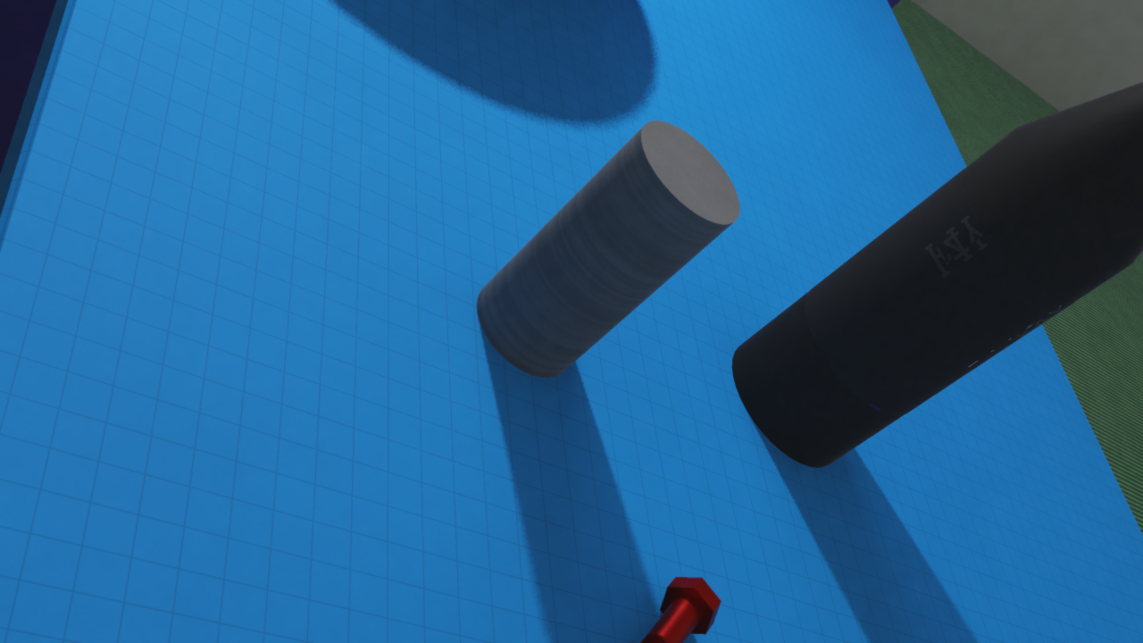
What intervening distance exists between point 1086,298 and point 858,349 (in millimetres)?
2903

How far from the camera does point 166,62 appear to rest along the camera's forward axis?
353mm

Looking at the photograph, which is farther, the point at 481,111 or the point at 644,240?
the point at 481,111

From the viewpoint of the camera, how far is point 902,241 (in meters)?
0.410

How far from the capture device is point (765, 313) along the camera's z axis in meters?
0.506

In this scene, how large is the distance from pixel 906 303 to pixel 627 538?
0.132 meters

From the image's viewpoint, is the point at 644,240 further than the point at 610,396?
No

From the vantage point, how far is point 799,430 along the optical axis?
0.441 m

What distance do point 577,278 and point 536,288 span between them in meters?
0.016

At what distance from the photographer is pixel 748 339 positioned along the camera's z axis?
46.7cm

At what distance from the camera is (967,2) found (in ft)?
12.363

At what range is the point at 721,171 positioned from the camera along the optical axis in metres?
0.356

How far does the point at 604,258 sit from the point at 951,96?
326.3cm

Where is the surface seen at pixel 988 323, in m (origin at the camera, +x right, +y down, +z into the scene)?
(0.143, 0.001, 0.397)

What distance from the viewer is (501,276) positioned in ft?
1.227

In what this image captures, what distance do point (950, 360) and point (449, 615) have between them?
0.686 feet

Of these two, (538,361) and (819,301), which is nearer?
(538,361)

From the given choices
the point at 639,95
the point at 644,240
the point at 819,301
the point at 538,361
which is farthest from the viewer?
the point at 639,95

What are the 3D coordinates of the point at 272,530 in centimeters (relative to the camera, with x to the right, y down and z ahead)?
(-7.2, 5.0, 28.0)

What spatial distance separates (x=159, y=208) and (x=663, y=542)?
18.3 cm

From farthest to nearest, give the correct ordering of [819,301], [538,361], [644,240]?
[819,301] → [538,361] → [644,240]

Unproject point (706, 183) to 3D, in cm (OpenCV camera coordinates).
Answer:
(4.0, -4.1, 34.5)

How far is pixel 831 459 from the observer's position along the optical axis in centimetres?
45.6
